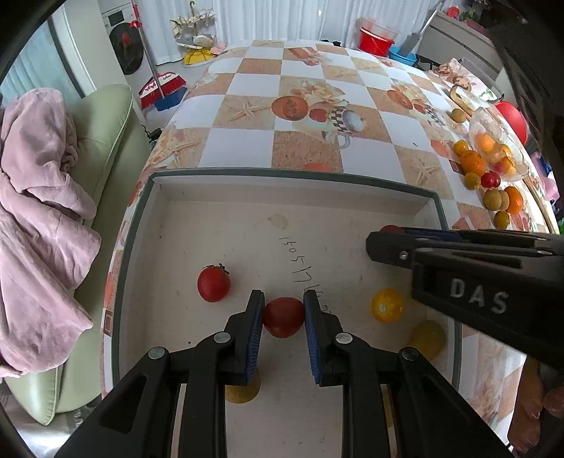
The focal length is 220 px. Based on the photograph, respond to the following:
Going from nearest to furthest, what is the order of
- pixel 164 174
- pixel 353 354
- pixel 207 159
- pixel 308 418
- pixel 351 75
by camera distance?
pixel 353 354 → pixel 308 418 → pixel 164 174 → pixel 207 159 → pixel 351 75

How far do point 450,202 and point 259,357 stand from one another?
222mm

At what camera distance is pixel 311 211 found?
0.504ft

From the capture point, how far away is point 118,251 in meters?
0.14

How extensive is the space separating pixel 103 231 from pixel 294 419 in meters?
0.59

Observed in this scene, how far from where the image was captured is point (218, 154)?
177mm

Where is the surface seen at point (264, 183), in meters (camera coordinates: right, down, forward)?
(-0.013, -0.037, 0.137)

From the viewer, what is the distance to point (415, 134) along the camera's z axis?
208 millimetres

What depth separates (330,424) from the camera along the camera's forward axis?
0.10 meters

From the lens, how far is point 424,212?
0.470 feet

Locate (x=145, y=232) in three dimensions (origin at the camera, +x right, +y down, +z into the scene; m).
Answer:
(-0.092, -0.005, 0.123)

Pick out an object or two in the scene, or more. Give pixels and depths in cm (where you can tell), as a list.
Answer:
- clear bowl (500, 140)
- pink blanket (35, 211)
- green sofa (102, 140)
- shallow white tray (292, 175): 13.1 cm
- red tomato (282, 316): 10.9 cm

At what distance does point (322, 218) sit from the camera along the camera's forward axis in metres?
0.15

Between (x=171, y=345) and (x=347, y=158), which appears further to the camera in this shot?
(x=347, y=158)

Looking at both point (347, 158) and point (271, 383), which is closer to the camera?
point (271, 383)

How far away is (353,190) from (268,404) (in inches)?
5.87

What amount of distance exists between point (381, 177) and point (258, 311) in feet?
0.51

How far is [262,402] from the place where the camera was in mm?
105
